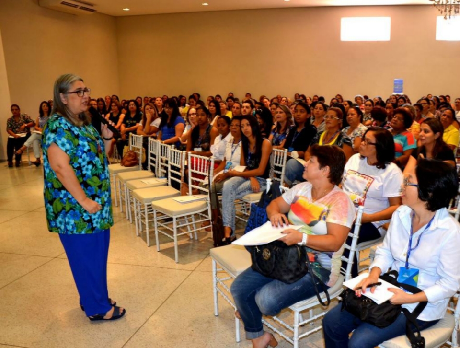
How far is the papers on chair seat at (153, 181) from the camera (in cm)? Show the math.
Endpoints: (141, 181), (166, 180)
Physical size: about 29.7 cm
Size in the image = sqrt((166 - 141)^2 + (181 - 180)^2) = 25 px
Focal length: about 380 px
Distance from the camera = focal length * physical size / size in the image = 380 * 29.7 / 25 = 451.4 cm
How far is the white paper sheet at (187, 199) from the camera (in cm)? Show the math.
Endpoints: (173, 199), (206, 197)
Physical size: about 32.6 cm
Size in the image = sqrt((206 - 173)^2 + (199 - 197)^2) = 33 px
Distance from the camera = focal length * physical size / size in the image = 380 * 32.6 / 33 = 375.4 cm
